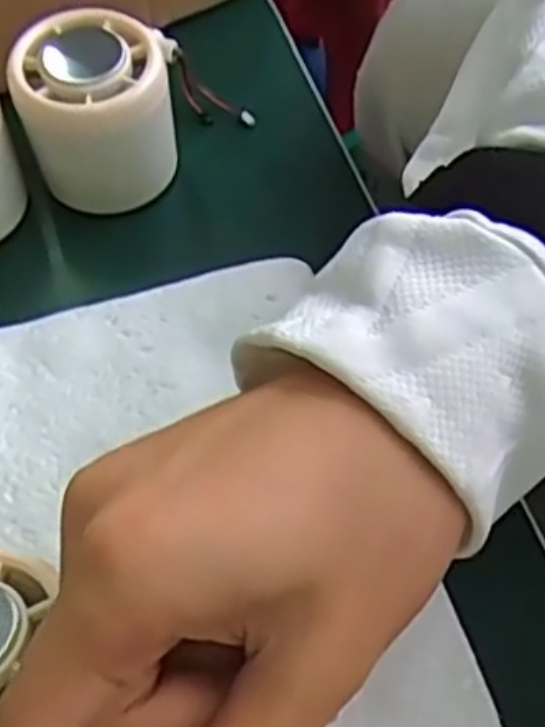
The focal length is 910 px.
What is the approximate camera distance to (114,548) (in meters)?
0.175

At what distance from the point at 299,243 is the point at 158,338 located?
0.085 meters

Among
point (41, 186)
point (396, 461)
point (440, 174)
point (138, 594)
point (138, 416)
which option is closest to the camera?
point (138, 594)

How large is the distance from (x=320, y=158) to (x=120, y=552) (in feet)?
0.834

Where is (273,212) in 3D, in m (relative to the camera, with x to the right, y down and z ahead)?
(0.001, -0.063, 0.387)

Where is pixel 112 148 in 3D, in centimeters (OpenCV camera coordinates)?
(-5.8, -7.8, 34.2)

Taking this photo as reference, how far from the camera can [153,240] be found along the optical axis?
377 millimetres

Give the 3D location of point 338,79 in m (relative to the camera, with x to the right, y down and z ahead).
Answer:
(0.077, -0.323, 1.057)

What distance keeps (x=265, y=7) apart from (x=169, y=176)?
0.369ft

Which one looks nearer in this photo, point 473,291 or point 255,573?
point 255,573

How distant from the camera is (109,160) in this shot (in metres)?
0.345

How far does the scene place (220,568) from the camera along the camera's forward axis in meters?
0.174

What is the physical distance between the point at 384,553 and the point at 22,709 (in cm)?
8.0

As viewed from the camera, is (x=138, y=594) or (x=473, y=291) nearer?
(x=138, y=594)

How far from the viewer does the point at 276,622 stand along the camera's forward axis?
0.187 metres

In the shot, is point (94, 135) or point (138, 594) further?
point (94, 135)

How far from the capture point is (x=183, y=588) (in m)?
0.173

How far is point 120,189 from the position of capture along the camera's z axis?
357 mm

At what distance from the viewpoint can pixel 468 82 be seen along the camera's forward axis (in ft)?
0.942

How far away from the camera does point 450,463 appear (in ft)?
0.637

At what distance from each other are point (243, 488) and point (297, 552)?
1.7 cm

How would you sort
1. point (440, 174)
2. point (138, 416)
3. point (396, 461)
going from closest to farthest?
1. point (396, 461)
2. point (440, 174)
3. point (138, 416)

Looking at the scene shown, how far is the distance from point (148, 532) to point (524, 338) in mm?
94
